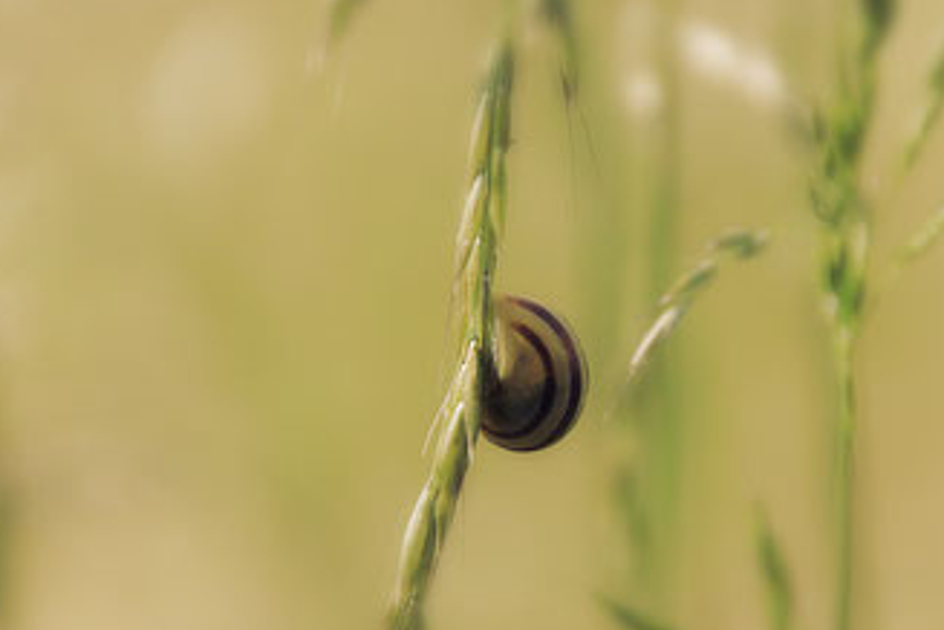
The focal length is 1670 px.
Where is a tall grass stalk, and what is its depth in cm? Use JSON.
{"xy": [847, 333], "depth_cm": 19.5}
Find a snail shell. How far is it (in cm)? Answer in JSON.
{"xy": [532, 380], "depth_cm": 19.5}
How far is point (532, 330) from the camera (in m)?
0.20
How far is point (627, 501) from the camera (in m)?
0.27
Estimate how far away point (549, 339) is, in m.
0.20
